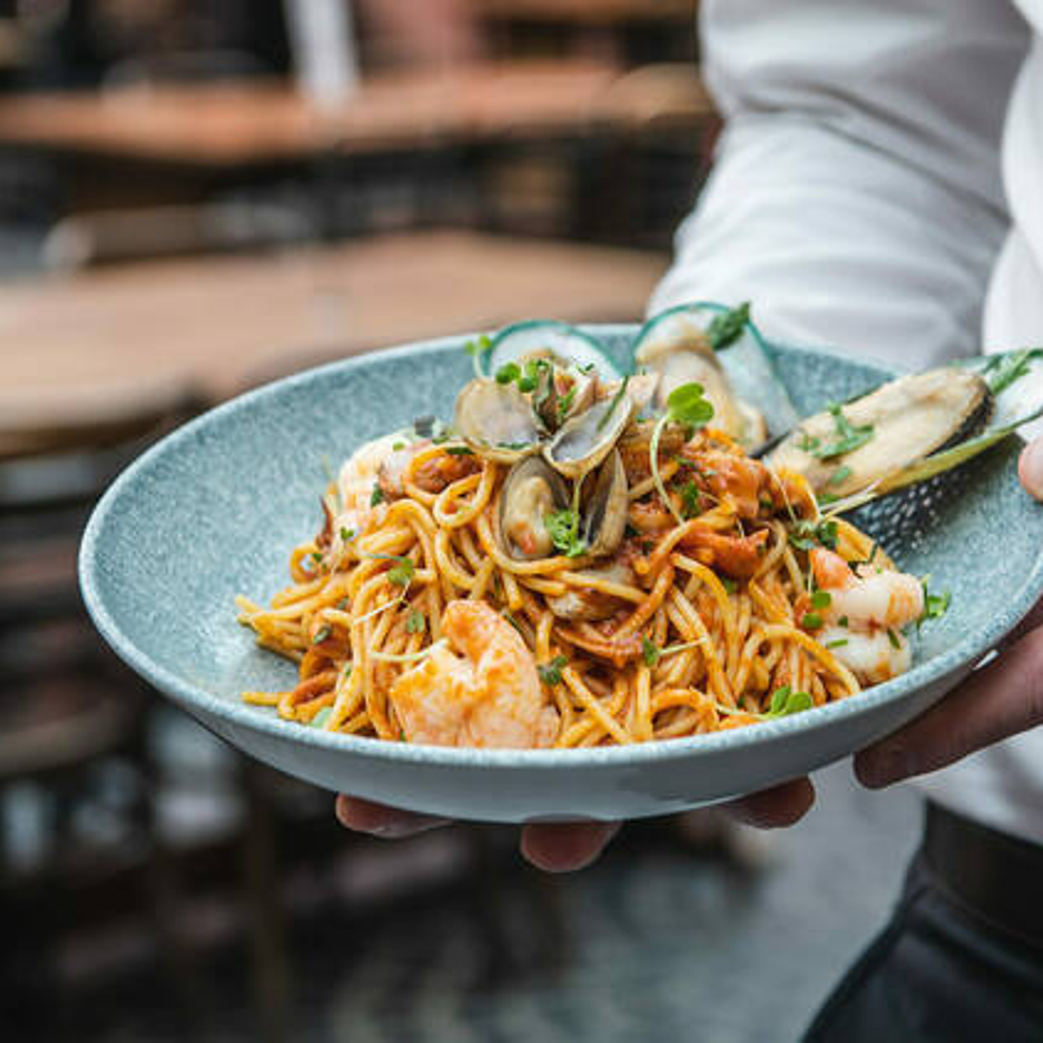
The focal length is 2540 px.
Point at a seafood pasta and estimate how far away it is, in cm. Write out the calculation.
Pixel: (589, 562)
Endpoints: (240, 606), (982, 413)
Span in pixels = √((982 − 240)² + (606 − 413)²) = 767 px
True span ≈ 21.2 cm
Distance from the camera = focal length × true span ÷ span in pixels = 2540 × 21.2 ÷ 767 = 70.2 cm
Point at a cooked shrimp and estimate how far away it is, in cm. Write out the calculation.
Pixel: (475, 685)
Endpoints: (413, 666), (557, 717)
Span in pixels = √((557 − 413)² + (717 − 666)²) = 153 px
True span ≈ 3.9 cm
Distance from the camera = focal length × true span ÷ span in pixels = 2540 × 3.9 ÷ 153 = 64.7 cm
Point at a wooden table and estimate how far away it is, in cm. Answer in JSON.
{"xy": [310, 122], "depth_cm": 372.2}
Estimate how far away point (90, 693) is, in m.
1.658
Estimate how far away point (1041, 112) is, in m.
0.767
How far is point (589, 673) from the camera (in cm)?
70.7
